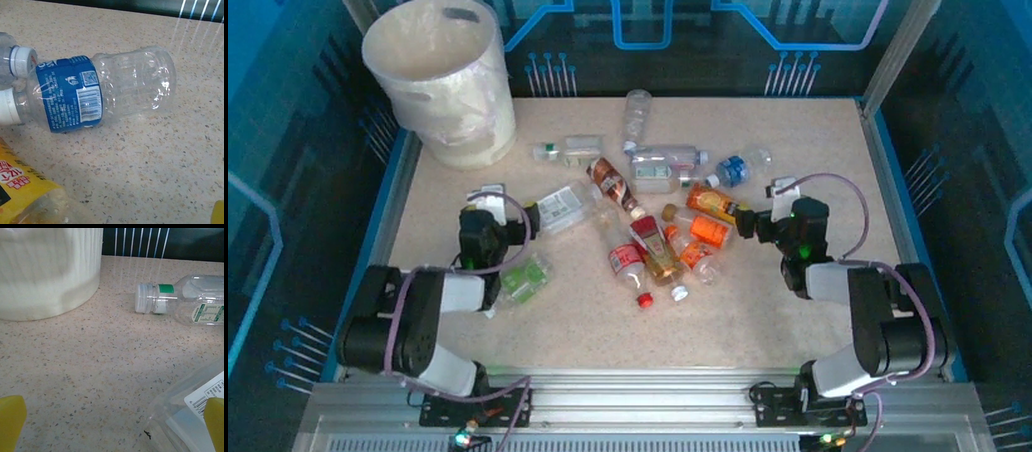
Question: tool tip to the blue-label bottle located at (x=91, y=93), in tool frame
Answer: Left 0.7 cm; up 1.9 cm; forward 10.4 cm

